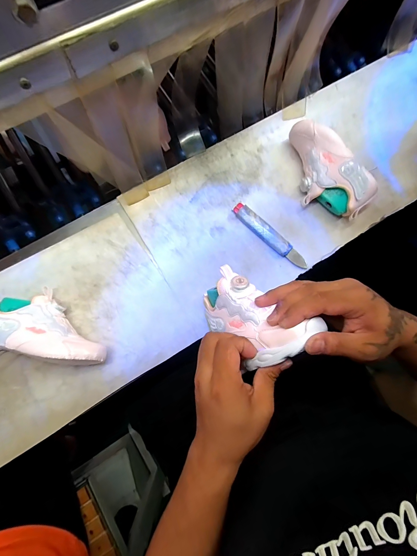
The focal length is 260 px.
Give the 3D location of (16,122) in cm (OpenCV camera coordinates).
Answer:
(-20.9, -16.9, 28.5)

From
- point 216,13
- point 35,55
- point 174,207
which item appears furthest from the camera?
point 174,207

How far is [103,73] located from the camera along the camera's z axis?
0.948 ft

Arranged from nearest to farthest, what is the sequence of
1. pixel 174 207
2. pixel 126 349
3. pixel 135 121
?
pixel 135 121 → pixel 126 349 → pixel 174 207

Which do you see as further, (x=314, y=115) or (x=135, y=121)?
(x=314, y=115)

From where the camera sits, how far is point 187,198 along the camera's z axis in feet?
1.570

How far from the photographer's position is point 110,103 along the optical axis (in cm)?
32.2

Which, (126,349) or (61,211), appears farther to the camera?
(61,211)

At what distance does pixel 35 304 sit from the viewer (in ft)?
1.283

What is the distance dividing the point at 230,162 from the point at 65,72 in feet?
0.971

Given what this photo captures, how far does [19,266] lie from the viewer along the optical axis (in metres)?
0.445

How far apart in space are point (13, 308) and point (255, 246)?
0.395 meters

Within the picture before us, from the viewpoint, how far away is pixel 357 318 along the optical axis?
268 millimetres

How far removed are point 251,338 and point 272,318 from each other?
3.8 cm

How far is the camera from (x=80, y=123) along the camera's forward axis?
0.324 meters

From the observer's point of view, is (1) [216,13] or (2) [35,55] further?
(1) [216,13]

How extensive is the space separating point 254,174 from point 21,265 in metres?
0.444

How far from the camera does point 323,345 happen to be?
0.256 metres

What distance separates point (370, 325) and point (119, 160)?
1.336 feet

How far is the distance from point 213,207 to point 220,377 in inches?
12.33

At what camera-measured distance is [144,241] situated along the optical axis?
1.502ft

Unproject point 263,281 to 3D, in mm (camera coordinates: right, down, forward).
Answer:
(97, 6, 458)

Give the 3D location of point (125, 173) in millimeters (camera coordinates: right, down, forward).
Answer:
(-138, -175, 435)
